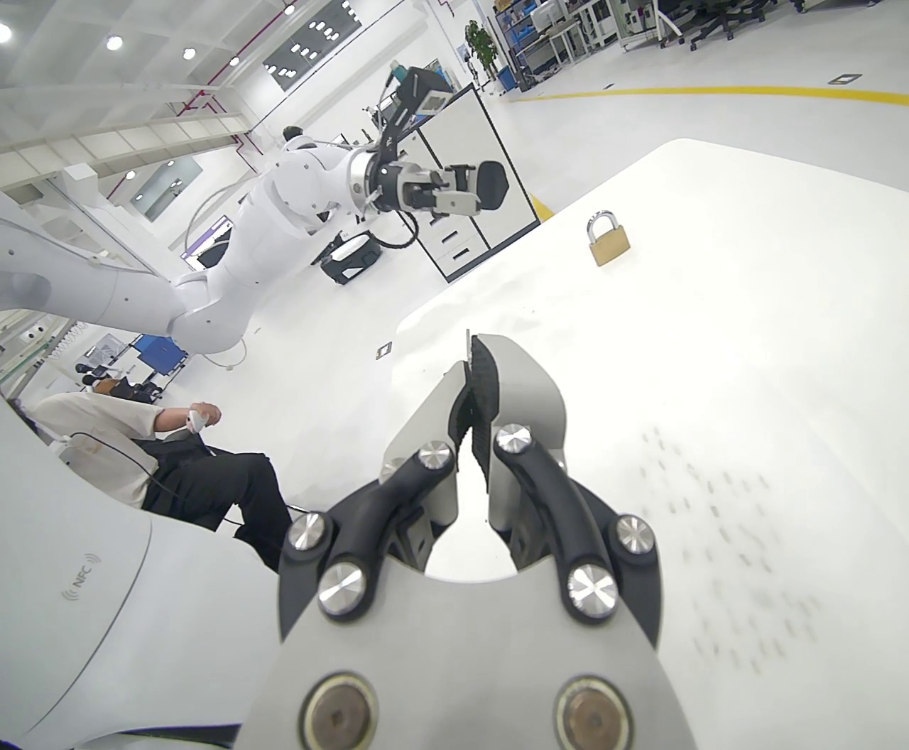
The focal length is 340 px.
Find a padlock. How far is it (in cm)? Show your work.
Position in the image: (613, 243)
Endpoints: (590, 242), (623, 228)
Apparent size = √((623 - 590)² + (242 - 228)²) = 36 px
Real size ≈ 4.2 cm
Depth = focal length × real size / apparent size = 340 × 4.2 / 36 = 39.7 cm
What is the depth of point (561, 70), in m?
4.96
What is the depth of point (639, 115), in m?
2.65
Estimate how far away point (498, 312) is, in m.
0.50
